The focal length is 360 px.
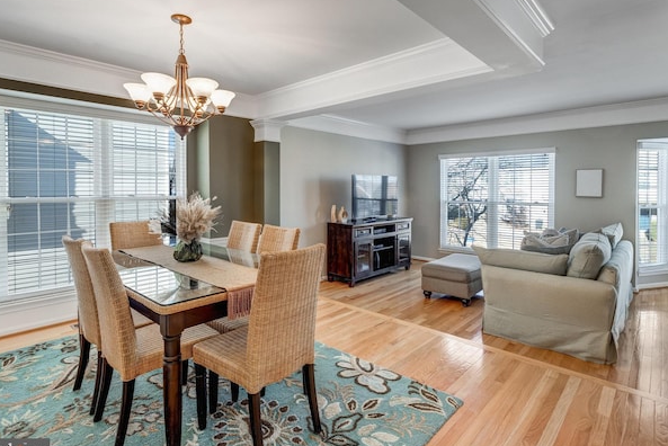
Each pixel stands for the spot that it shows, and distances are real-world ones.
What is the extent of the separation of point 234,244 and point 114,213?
4.95 feet

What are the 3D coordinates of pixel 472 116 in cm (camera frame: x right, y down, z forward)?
(215, -166, 569)

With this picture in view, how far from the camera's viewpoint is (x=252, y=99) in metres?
4.53

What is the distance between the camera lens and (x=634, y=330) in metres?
3.58

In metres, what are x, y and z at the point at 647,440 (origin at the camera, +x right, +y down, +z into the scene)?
(1.68, 1.17, 1.96)

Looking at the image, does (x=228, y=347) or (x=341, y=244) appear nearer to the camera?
(x=228, y=347)

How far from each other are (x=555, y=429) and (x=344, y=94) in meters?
3.09

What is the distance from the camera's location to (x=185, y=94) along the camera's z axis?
2672 mm

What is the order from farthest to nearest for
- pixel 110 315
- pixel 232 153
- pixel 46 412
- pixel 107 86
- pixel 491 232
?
pixel 491 232 → pixel 232 153 → pixel 107 86 → pixel 46 412 → pixel 110 315

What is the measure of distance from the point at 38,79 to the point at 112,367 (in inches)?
105

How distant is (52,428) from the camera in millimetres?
2026

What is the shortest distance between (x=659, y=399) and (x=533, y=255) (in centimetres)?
129

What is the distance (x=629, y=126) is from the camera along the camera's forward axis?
493 cm

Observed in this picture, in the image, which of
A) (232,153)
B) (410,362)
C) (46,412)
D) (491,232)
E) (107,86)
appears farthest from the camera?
(491,232)

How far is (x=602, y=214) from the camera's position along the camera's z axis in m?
5.17

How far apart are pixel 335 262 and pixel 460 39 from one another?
3.69 metres

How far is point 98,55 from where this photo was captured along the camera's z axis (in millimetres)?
3166

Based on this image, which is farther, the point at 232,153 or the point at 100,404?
the point at 232,153

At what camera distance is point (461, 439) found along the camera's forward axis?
198 cm

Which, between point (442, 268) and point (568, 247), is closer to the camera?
point (568, 247)

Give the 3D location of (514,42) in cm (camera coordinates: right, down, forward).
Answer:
(108, -109, 220)

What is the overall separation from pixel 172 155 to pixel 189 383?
2770 mm

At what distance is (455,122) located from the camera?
616 cm
